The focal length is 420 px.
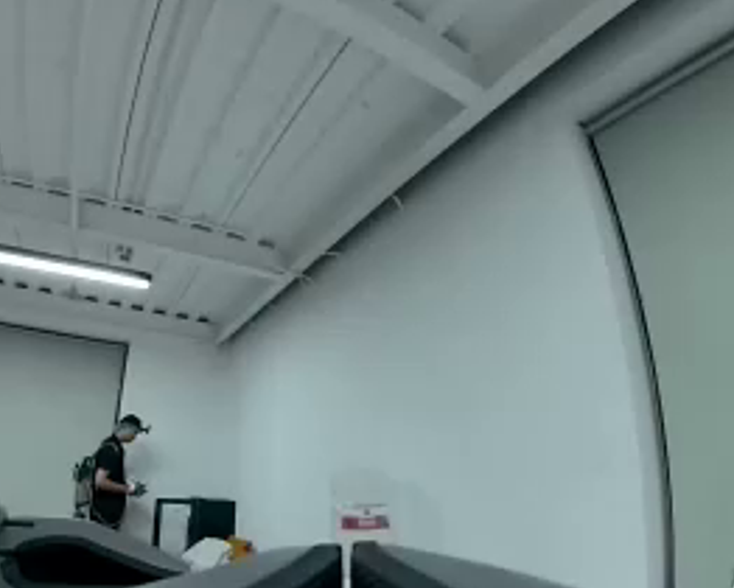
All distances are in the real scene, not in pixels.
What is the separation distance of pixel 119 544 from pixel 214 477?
4.56 meters

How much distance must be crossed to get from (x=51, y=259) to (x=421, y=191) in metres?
2.38

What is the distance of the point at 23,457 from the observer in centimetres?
330.8

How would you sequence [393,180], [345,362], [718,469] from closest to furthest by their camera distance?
[718,469]
[393,180]
[345,362]

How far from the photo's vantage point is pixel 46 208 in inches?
91.30

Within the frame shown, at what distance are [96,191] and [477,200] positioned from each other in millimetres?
2271

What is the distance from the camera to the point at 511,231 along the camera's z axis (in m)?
1.64

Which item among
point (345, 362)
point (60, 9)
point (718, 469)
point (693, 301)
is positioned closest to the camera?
point (718, 469)

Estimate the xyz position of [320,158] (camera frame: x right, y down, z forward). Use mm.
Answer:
(-249, -752, 2302)

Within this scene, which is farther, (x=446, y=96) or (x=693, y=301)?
(x=446, y=96)

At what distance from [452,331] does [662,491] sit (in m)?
0.99

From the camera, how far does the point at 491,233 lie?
68.00 inches

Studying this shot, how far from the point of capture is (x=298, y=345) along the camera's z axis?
310.0 cm

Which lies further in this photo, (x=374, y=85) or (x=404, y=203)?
(x=404, y=203)

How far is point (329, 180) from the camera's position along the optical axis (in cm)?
247.8

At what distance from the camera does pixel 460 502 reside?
4.873ft

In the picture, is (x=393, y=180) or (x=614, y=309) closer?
(x=614, y=309)

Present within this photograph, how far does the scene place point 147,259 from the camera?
326.5 centimetres

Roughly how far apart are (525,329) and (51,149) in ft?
8.48

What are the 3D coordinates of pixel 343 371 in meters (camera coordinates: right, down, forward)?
(-0.139, 0.454, 2.464)

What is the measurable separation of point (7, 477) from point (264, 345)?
301.0 centimetres

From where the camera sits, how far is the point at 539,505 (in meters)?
1.22

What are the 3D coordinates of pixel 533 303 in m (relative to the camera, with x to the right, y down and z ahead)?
(0.593, 0.028, 1.468)
